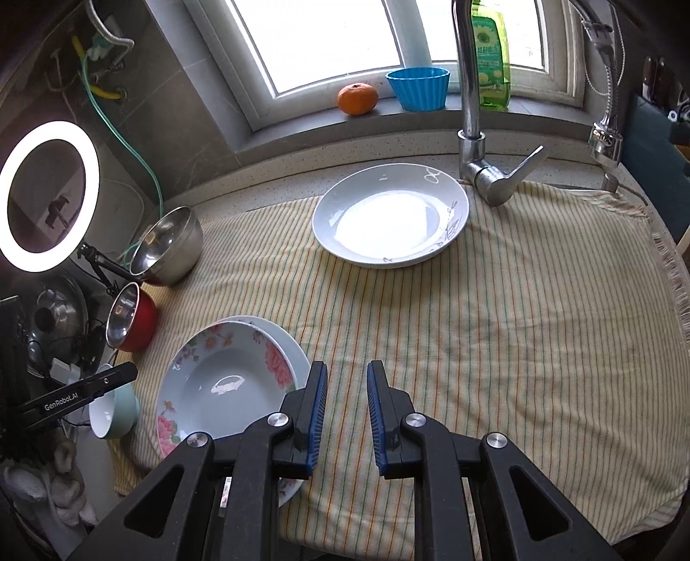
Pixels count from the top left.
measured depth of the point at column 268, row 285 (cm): 30.5
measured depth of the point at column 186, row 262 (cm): 34.2
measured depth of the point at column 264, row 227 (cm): 37.5
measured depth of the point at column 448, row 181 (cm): 28.3
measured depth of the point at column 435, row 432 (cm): 7.1
